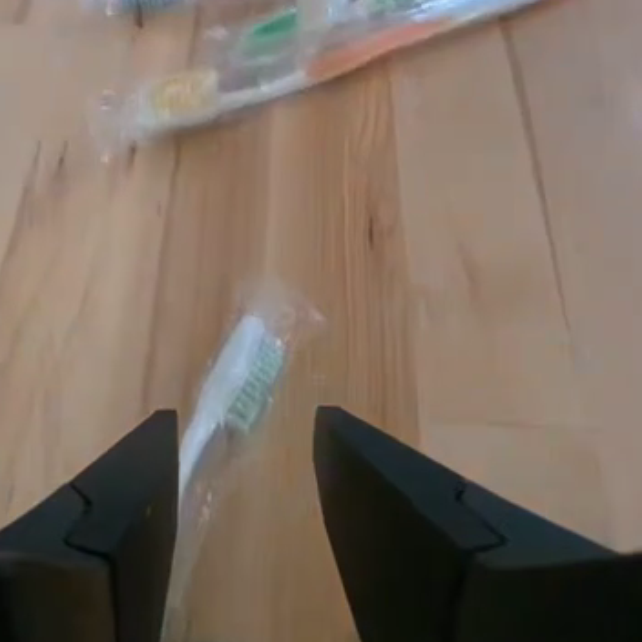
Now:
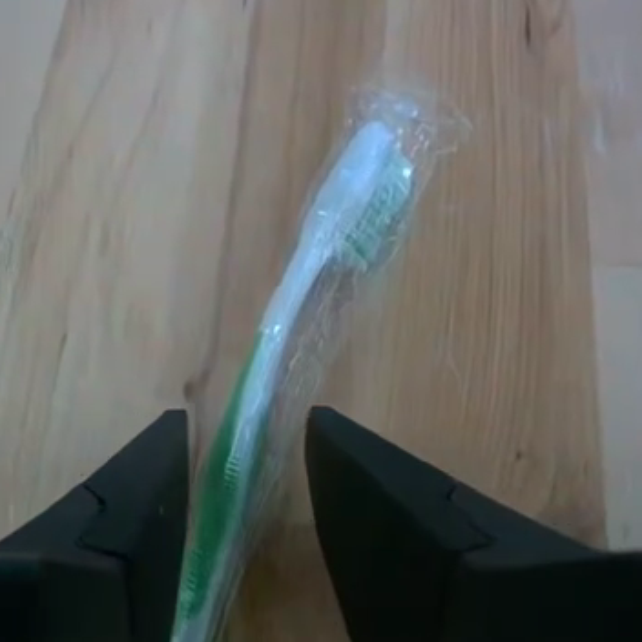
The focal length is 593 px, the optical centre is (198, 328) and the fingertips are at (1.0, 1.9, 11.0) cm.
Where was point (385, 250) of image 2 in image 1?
[262, 413]
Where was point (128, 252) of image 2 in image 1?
[65, 418]
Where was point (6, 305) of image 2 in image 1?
out of view
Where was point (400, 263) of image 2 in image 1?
[274, 423]
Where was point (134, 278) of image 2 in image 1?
[69, 440]
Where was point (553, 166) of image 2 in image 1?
[389, 345]
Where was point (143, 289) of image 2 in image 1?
[75, 449]
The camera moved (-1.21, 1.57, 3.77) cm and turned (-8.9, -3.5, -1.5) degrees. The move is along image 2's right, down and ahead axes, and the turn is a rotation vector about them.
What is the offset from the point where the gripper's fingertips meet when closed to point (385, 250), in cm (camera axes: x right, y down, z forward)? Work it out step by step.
Same point in image 1: (262, 413)
Lens distortion: small
Corrected for the turn = (262, 413) rotated by (8.9, 3.5, 1.5) degrees = (297, 323)
Shift in x = 297 − 385 = -88 px
Pixels from centre = 297 − 198 = 99 px
Depth = (focal length × move right − pixels from centre × move ahead) / shift = (593 × (-1.21) − 99 × 3.77) / (-88) = (-717.53 − 373.23) / (-88) = -1090.76 / (-88) = 12.4 cm
Right of the camera = (x − centre x) × depth / focal length = (385 − 198) × 12.4 / 593 = 3.9 cm
Down from the camera = (y − centre y) × depth / focal length = (250 − 328) × 12.4 / 593 = -1.6 cm
From the fingertips = (right, down, depth) − fingertips = (3.9, -1.6, 12.4) − (1.0, 1.9, 11.0) = (2.9, -3.5, 1.4) cm
Would closing now pinch that exact spot? no
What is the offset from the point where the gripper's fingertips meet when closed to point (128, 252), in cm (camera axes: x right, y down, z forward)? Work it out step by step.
Same point in image 1: (65, 418)
Lens distortion: small
Corrected for the turn = (65, 418) rotated by (8.9, 3.5, 1.5) degrees = (103, 322)
Shift in y = 322 − 252 = 70 px
Pixels from centre = 322 − 328 = -6 px
Depth = (focal length × move down − pixels from centre × move ahead) / shift = (593 × 1.57 − (-6) × 3.77) / 70 = (931.01 − (-22.62)) / 70 = 953.63 / 70 = 13.6 cm
Right of the camera = (x − centre x) × depth / focal length = (128 − 198) × 13.6 / 593 = -1.6 cm
Down from the camera = (y − centre y) × depth / focal length = (252 − 328) × 13.6 / 593 = -1.7 cm
From the fingertips = (right, down, depth) − fingertips = (-1.6, -1.7, 13.6) − (1.0, 1.9, 11.0) = (-2.6, -3.6, 2.6) cm
Would closing now pinch that exact spot? no
